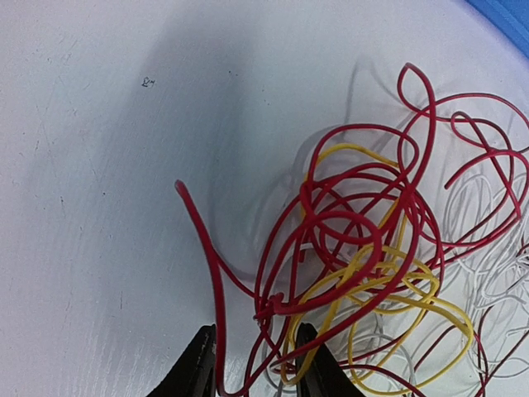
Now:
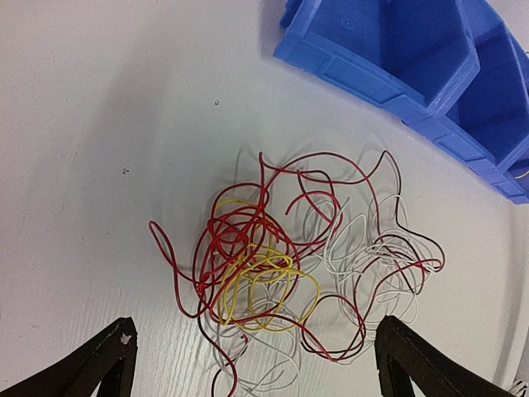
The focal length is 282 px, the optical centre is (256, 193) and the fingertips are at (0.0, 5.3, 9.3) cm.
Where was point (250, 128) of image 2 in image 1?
[374, 33]
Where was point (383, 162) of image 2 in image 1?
out of view
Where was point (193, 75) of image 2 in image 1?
out of view
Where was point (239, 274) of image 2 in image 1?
[344, 293]
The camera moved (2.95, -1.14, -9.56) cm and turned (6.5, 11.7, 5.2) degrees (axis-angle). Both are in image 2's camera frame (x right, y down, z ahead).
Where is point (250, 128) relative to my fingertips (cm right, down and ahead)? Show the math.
In image 1: (374, 33)
Lens distortion: too large to triangulate
Depth ≈ 22.1 cm
Right of the camera = (x - centre x) * depth / focal length = (250 - 256) * 22.1 / 282 = -0.5 cm
Down from the camera = (y - centre y) * depth / focal length = (128 - 193) * 22.1 / 282 = -5.1 cm
From the fingertips = (right, down, depth) - fingertips = (-0.5, -5.1, 22.1) - (0.0, 5.3, 9.3) = (-0.5, -10.4, 12.8) cm
Between the fingers? no
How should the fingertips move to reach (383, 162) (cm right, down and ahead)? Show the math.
In image 1: out of view, so can't triangulate
Depth ≈ 26.2 cm
Right of the camera ≈ 12.8 cm
Down from the camera ≈ -3.1 cm
From the fingertips = (right, down, depth) - fingertips = (12.8, -3.1, 26.2) - (0.0, 5.3, 9.3) = (12.8, -8.4, 16.9) cm
Between the fingers? no
